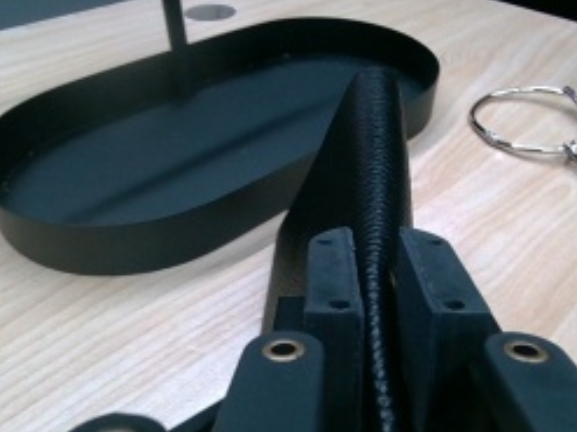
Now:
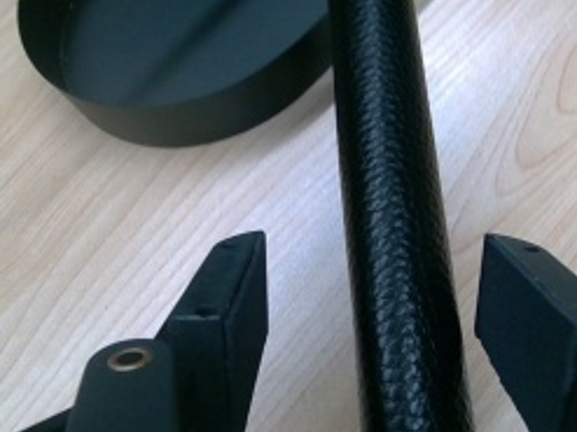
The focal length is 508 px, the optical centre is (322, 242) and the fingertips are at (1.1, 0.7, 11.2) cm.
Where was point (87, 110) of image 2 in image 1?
[9, 229]
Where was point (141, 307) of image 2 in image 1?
out of view
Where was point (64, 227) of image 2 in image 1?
out of view
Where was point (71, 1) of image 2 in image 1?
[31, 150]
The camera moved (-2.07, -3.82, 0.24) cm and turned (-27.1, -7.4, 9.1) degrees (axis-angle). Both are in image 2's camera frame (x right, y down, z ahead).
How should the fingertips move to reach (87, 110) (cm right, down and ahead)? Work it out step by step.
In image 1: (9, 229)
Lens distortion: small
Corrected for the turn = (9, 229) rotated by (27.1, 7.4, -9.1) degrees = (49, 27)
Disparity in y = 27 - 110 = -83 px
Pixels from centre = 27 - 242 = -215 px
Depth = (focal length · move down - pixels from centre · move ahead) / disparity = (508 · (-3.82) - (-215) · 0.24) / (-83) = (-1940.56 - (-51.6)) / (-83) = -1888.96 / (-83) = 22.8 cm
Right of the camera = (x - centre x) · depth / focal length = (87 - 322) · 22.8 / 508 = -10.5 cm
Down from the camera = (y - centre y) · depth / focal length = (110 - 242) · 22.8 / 508 = -5.9 cm
Offset = (right, down, depth) - fingertips = (-10.5, -5.9, 22.8) - (1.1, 0.7, 11.2) = (-11.6, -6.6, 11.6) cm
Between the fingers? no
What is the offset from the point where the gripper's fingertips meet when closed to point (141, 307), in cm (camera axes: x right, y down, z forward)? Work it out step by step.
In image 1: out of view, so can't triangulate
Depth ≈ 20.2 cm
Right of the camera = (x - centre x) · depth / focal length = (141 - 322) · 20.2 / 508 = -7.2 cm
Down from the camera = (y - centre y) · depth / focal length = (307 - 242) · 20.2 / 508 = 2.6 cm
Offset = (right, down, depth) - fingertips = (-7.2, 2.6, 20.2) - (1.1, 0.7, 11.2) = (-8.3, 1.9, 9.0) cm
Between the fingers? no
